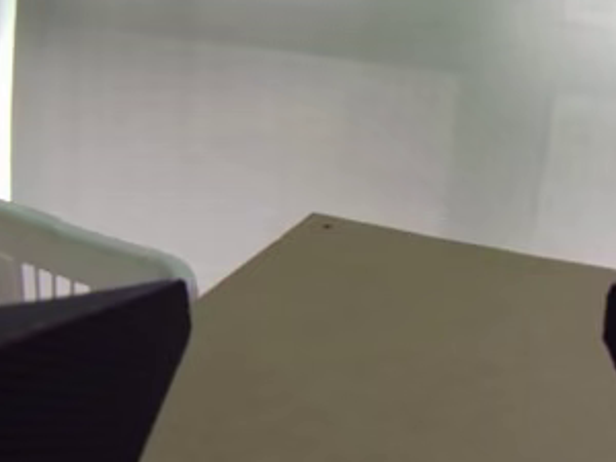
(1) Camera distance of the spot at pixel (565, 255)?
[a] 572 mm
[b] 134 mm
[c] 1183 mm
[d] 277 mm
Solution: [a]
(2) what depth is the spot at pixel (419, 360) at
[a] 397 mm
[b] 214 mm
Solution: [a]
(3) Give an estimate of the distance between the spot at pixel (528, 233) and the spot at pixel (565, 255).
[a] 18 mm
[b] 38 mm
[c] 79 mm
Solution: [b]
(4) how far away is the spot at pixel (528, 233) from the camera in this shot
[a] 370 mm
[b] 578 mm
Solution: [b]
